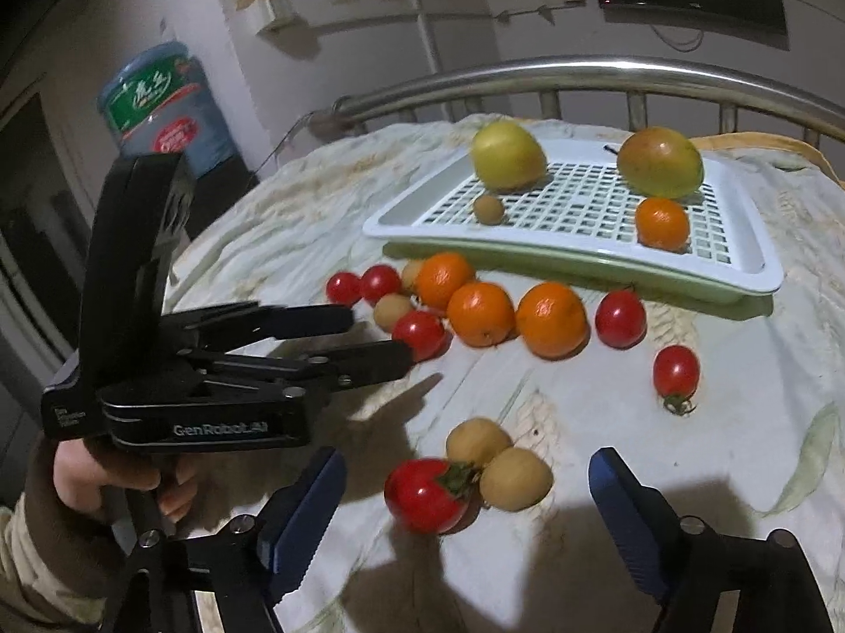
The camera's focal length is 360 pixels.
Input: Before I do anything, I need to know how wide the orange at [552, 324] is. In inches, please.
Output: 1.4 inches.
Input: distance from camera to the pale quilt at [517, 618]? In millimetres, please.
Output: 106 millimetres.
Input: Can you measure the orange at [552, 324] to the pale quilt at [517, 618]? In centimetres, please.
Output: 13.4 centimetres.
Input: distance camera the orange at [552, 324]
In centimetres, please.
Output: 17.4 centimetres.
